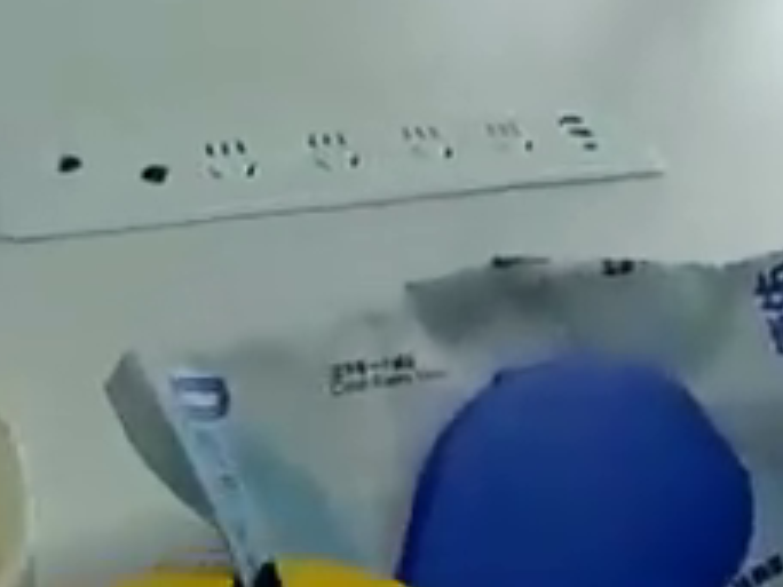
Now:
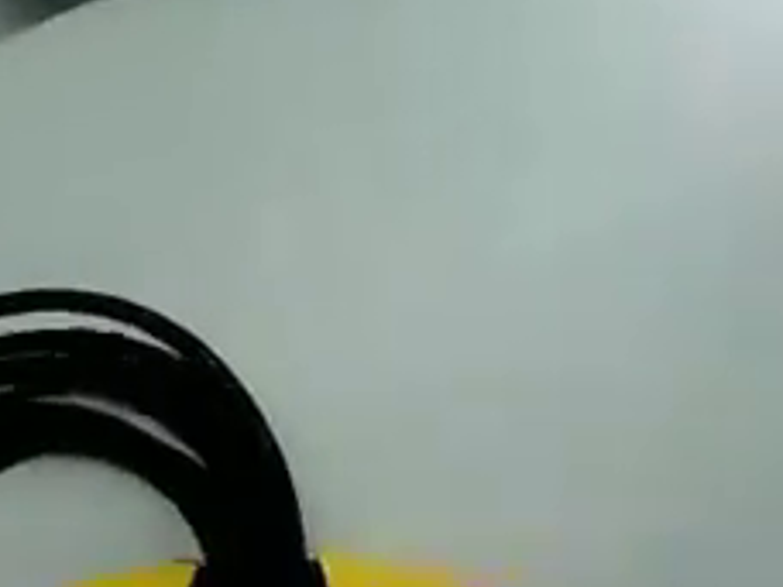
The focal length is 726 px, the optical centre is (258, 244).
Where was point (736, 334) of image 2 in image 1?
out of view
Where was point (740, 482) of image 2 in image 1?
out of view
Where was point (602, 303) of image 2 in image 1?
out of view
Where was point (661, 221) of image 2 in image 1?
out of view
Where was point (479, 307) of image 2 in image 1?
out of view
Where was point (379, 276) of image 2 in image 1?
out of view
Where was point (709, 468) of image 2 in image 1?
out of view
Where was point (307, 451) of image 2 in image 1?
out of view
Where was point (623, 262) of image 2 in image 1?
out of view
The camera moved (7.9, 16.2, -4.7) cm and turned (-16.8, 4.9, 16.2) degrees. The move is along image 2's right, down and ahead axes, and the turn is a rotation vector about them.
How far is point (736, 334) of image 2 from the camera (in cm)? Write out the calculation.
Same point in image 1: out of view, so can't triangulate
Depth ≈ 14.2 cm
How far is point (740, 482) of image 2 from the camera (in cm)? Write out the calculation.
Same point in image 1: out of view, so can't triangulate
Depth ≈ 12.6 cm
